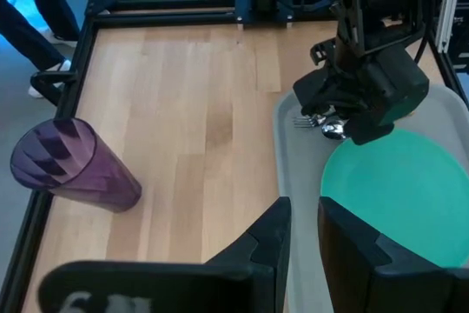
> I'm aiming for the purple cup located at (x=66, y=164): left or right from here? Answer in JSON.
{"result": "left"}
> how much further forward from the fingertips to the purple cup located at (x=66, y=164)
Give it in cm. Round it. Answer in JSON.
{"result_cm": 25}
